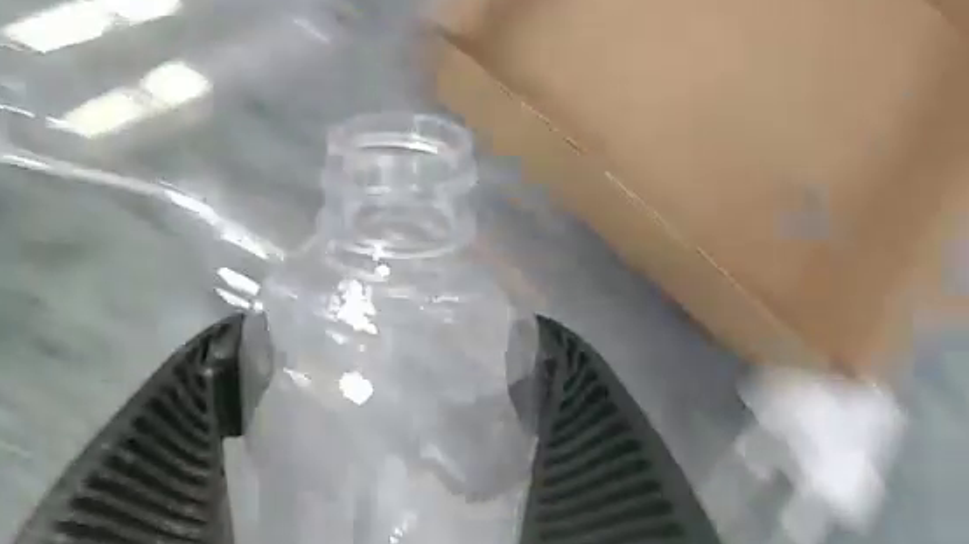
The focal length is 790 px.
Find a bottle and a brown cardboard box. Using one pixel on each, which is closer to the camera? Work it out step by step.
Bottle: pixel (387, 390), depth: about 12.5 cm
Brown cardboard box: pixel (711, 27), depth: about 32.5 cm
Comparison: 12.5 < 32.5
Answer: bottle
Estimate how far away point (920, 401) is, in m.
0.275
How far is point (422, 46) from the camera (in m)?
0.261
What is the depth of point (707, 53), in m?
0.323
